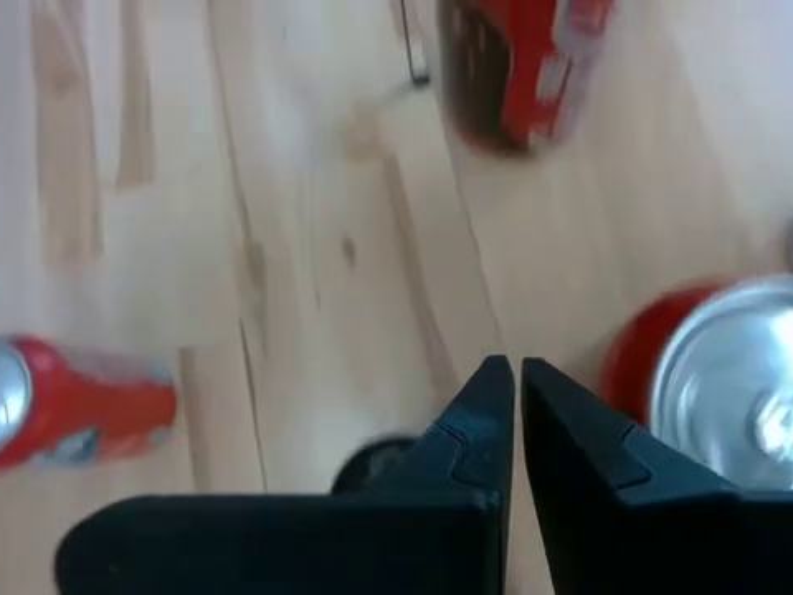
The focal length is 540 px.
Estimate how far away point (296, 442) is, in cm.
35.3
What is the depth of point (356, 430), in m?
0.355
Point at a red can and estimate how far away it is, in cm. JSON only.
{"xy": [55, 404], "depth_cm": 25.0}
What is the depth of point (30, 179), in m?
0.397
